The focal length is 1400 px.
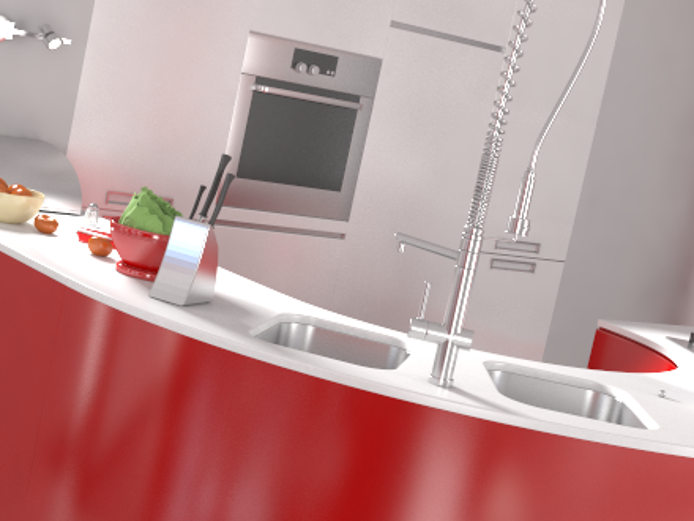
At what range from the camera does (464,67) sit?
529 centimetres

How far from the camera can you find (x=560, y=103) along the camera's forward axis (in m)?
2.79

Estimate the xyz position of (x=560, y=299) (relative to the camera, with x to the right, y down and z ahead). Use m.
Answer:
(0.88, 0.16, 5.94)

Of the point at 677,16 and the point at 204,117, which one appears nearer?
the point at 204,117

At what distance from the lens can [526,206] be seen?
2.78m

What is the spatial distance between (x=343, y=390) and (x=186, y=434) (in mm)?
350

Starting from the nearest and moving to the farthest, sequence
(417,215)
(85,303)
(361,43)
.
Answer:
(85,303)
(361,43)
(417,215)

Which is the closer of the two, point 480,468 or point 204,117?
point 480,468

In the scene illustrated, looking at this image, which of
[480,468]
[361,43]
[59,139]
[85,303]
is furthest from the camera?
[361,43]

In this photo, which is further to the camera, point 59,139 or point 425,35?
point 425,35

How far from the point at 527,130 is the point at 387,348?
2.58 metres

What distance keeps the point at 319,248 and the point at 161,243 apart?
75.5 inches

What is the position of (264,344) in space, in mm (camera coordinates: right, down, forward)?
(-164, 166, 2765)

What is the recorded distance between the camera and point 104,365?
9.58 feet

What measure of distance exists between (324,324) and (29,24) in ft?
5.09

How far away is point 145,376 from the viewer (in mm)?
2844

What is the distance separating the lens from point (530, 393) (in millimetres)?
3162

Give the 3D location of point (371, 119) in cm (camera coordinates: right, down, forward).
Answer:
(9, -51, 506)

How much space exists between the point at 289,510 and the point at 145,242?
769 millimetres

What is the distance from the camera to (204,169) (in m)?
4.65

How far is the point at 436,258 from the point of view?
17.8 ft

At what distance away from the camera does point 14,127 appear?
164 inches

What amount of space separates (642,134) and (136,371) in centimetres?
366
